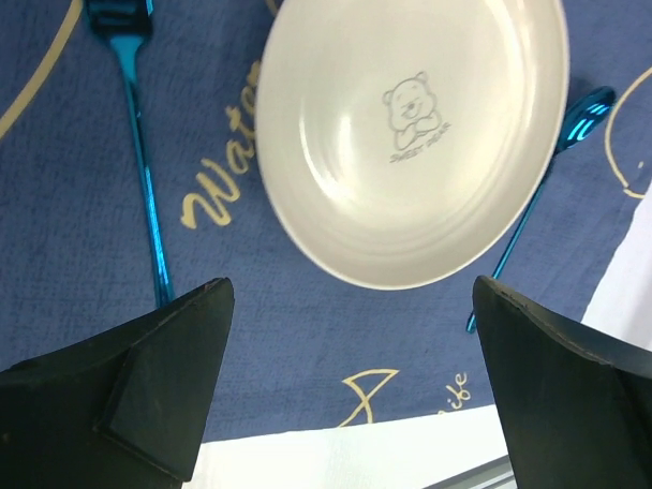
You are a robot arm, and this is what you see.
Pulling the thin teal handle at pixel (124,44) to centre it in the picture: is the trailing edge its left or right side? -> left
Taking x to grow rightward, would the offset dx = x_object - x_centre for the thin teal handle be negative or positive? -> negative
